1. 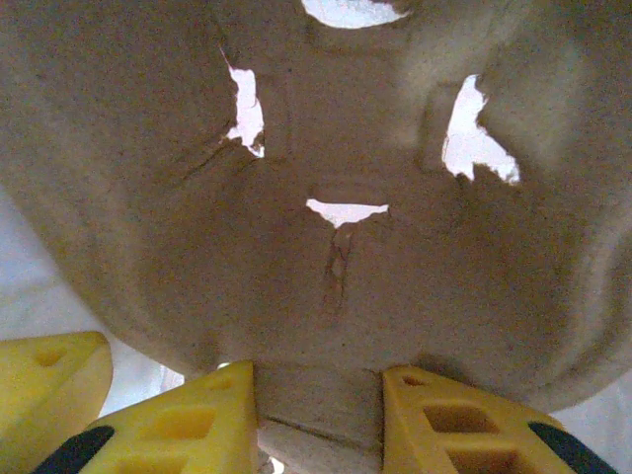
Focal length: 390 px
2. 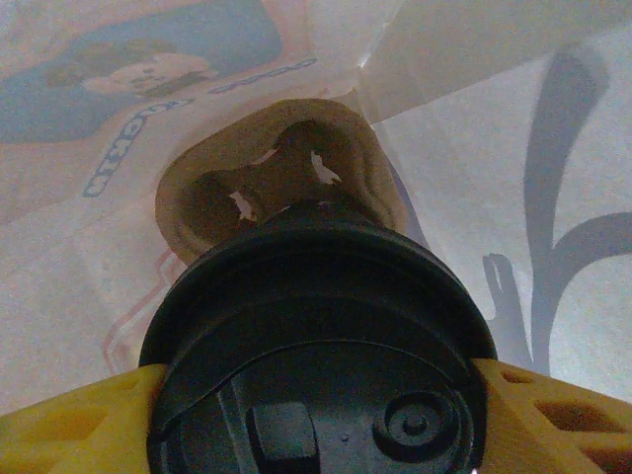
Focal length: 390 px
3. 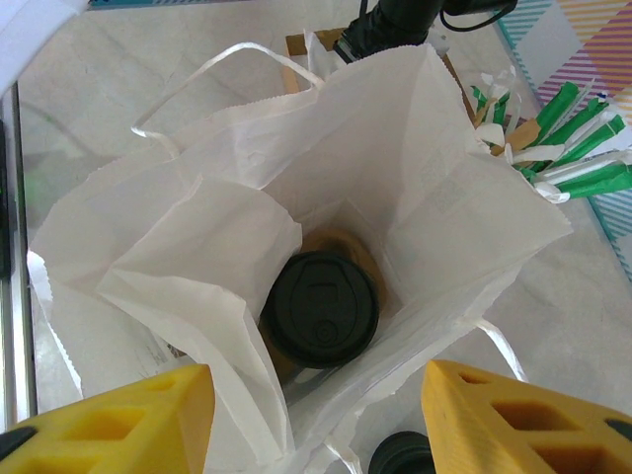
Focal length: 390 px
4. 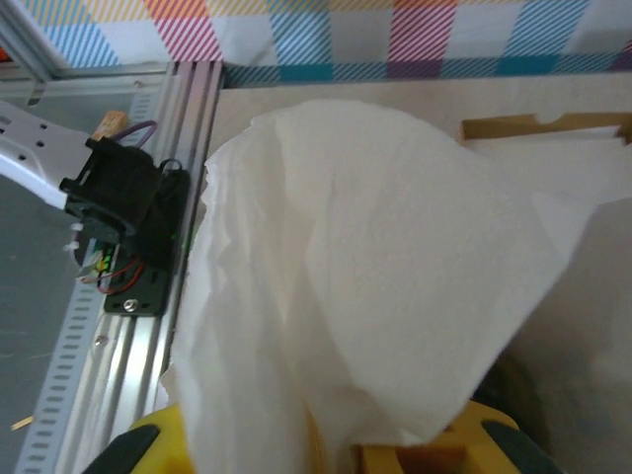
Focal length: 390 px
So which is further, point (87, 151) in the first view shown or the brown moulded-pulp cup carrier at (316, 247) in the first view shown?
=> the brown moulded-pulp cup carrier at (316, 247) in the first view shown
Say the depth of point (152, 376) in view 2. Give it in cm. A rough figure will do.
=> about 8 centimetres
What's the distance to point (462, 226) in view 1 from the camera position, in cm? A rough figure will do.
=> about 9 centimetres
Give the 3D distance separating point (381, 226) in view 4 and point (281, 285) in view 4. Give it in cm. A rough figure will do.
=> about 2 centimetres
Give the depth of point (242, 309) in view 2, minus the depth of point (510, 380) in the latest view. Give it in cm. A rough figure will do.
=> -24 centimetres
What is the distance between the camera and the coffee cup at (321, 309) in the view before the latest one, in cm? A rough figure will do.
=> about 28 centimetres
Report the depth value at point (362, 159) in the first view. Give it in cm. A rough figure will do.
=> about 10 centimetres
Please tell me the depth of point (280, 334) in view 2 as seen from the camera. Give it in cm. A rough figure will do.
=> about 7 centimetres
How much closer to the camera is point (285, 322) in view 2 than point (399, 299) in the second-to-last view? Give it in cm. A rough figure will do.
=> 27 centimetres
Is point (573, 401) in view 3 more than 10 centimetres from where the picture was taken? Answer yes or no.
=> no
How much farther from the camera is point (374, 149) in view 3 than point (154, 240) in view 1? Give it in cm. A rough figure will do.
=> 19 centimetres
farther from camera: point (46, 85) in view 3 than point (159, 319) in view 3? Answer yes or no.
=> yes
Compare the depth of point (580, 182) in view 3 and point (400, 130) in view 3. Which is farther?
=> point (580, 182) in view 3
